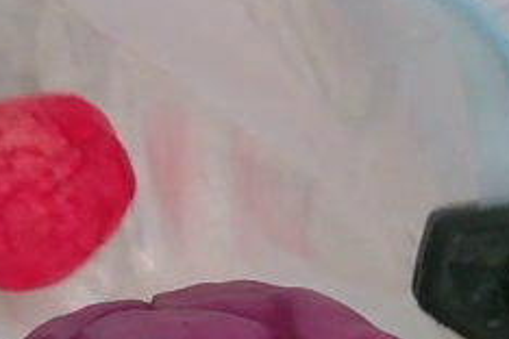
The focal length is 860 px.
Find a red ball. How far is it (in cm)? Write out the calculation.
Location: (35, 174)
Endpoints: (7, 101), (73, 271)
Apparent size = √((73 − 7)² + (271 − 101)²) = 182 px
True size ≈ 6.6 cm
Depth = focal length × true size / apparent size = 860 × 6.6 / 182 = 31.2 cm
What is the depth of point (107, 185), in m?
0.312
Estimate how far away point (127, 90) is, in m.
0.419
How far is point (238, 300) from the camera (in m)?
0.090
